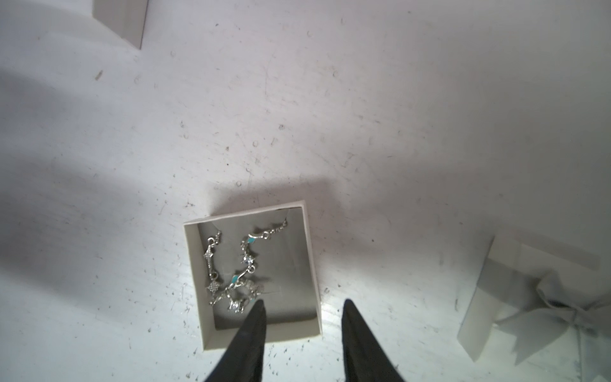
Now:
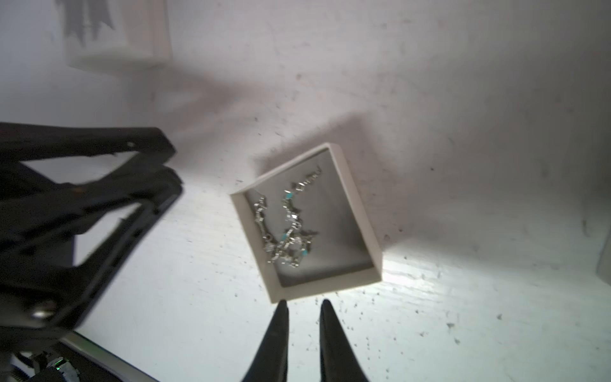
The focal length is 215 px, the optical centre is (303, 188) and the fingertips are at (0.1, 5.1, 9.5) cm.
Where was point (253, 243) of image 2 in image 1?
[198, 280]
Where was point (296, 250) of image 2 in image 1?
[244, 294]
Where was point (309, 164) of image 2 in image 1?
[277, 214]
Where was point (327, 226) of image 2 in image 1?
[279, 274]
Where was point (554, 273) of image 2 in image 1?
[435, 335]
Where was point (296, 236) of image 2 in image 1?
[246, 280]
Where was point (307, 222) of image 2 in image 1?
[261, 266]
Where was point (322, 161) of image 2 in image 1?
[291, 216]
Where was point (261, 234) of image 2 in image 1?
[208, 271]
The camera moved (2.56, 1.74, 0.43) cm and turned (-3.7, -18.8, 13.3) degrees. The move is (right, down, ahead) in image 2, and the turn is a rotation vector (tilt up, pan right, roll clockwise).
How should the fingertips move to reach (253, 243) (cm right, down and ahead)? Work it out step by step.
Match in image 1: (198, 280)
Lens distortion: small
With the camera's turn undone = (198, 280) rotated by (3.7, 18.8, -13.3) degrees = (296, 269)
Disparity in x = 296 - 253 = 43 px
Pixels from centre = 296 - 303 = -7 px
Depth = (focal length × move right - pixels from centre × move ahead) / disparity = (215 × 2.56 - (-7) × 0.43) / 43 = (550.4 - (-3.01)) / 43 = 553.41 / 43 = 12.9 cm
Right of the camera ≈ -3.0 cm
Down from the camera ≈ 3.1 cm
Offset = (right, down, depth) - fingertips = (-3.0, 3.1, 12.9) - (0.1, 5.1, 9.5) = (-3.1, -2.0, 3.4) cm
If I closed now, would that point be between the fingertips? no
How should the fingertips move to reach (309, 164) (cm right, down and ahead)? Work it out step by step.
Match in image 1: (277, 214)
Lens distortion: small
With the camera's turn undone = (277, 214) rotated by (3.7, 18.8, -13.3) degrees = (353, 197)
Disparity in x = 353 - 309 = 44 px
Pixels from centre = 353 - 303 = 50 px
Depth = (focal length × move right - pixels from centre × move ahead) / disparity = (215 × 2.56 - 50 × 0.43) / 44 = (550.4 - 21.5) / 44 = 528.9 / 44 = 12.0 cm
Right of the camera = (x - centre x) × depth / focal length = (309 - 303) × 12.0 / 215 = 0.3 cm
Down from the camera = (y - centre y) × depth / focal length = (164 - 188) × 12.0 / 215 = -1.3 cm
Offset = (right, down, depth) - fingertips = (0.3, -1.3, 12.0) - (0.1, 5.1, 9.5) = (0.2, -6.4, 2.5) cm
If I closed now, would that point be between the fingertips? no
